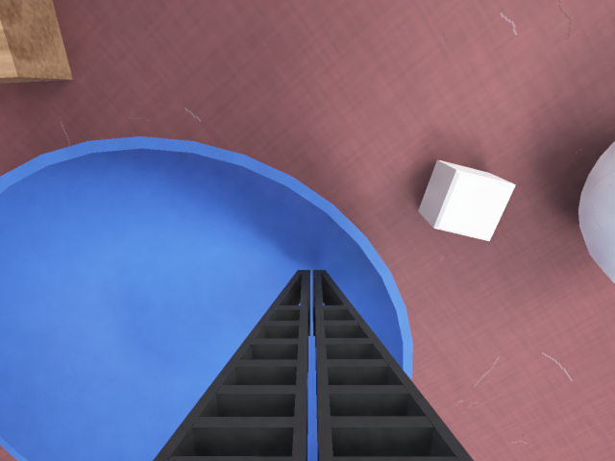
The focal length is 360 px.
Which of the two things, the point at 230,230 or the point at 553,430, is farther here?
the point at 553,430

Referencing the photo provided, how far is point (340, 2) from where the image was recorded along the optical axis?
11.3 centimetres

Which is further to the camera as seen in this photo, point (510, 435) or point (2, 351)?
point (510, 435)

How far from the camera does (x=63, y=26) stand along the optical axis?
0.381 feet

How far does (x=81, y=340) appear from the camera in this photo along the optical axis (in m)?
0.15

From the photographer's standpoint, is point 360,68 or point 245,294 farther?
point 245,294

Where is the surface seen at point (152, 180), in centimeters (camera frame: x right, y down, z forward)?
(-4.9, -1.6, 11.4)

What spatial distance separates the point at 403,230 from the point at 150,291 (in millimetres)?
106

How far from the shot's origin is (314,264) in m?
0.13

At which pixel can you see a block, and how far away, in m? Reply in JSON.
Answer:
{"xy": [464, 200], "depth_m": 0.116}

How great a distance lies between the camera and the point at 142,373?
6.34 inches

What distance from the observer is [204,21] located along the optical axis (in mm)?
115

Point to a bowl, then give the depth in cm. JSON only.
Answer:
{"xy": [156, 288], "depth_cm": 14.7}

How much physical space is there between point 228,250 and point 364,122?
7.0cm

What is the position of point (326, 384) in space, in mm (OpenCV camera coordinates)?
(4, 31, 72)

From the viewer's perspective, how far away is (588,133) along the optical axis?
12.8 cm

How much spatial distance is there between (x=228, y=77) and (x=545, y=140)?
11.5 centimetres

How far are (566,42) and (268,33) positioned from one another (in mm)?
98

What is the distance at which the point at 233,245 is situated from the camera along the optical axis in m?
0.14
